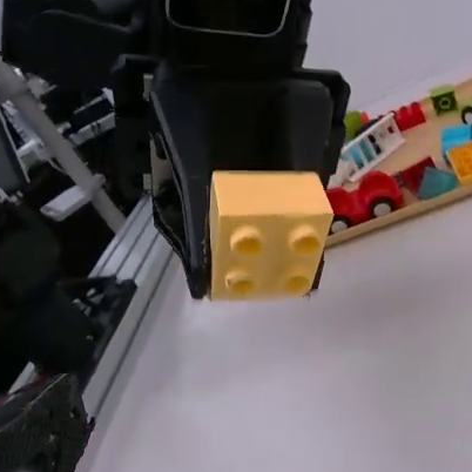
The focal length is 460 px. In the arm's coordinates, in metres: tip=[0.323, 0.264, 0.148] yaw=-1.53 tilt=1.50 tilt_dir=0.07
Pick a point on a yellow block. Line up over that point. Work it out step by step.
Yellow block: pixel (268, 235)
Spot straight below the gripper: below the picture
Gap right in the picture ≈ -0.004 m
Gap up in the picture ≈ 0.042 m
Picture right, in the arm's axes = (cos(yaw), sin(yaw)) = (cos(-1.53), sin(-1.53)) = (0.041, -0.999)
Picture up, in the arm's axes = (-sin(yaw), cos(yaw)) = (0.999, 0.041)
Move = gap right × picture right + gap up × picture up = -0.004 × (0.041, -0.999) + 0.042 × (0.999, 0.041) = (0.042, 0.006) m
Goal = tip + move = (0.323, 0.264) + (0.042, 0.006) = (0.365, 0.270) m
Length of the move = √(0.042² + 0.006²) = 0.042 m
Lined up before the move (within 0.02 m)? 0.042 ≥ 0.02, so no
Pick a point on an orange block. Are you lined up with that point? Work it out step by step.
Orange block: pixel (471, 162)
Spot straight below the gripper: below the picture
Gap right in the picture ≈ 0.108 m
Gap up in the picture ≈ 0.356 m
Picture right, in the arm's axes = (cos(yaw), sin(yaw)) = (cos(-1.53), sin(-1.53)) = (0.041, -0.999)
Picture up, in the arm's axes = (-sin(yaw), cos(yaw)) = (0.999, 0.041)
Move = gap right × picture right + gap up × picture up = 0.108 × (0.041, -0.999) + 0.356 × (0.999, 0.041) = (0.360, -0.093) m
Goal = tip + move = (0.323, 0.264) + (0.360, -0.093) = (0.683, 0.171) m
Length of the move = √(0.360² + (-0.093)²) = 0.372 m
Lined up (within 0.02 m)? 0.372 ≥ 0.02, so no
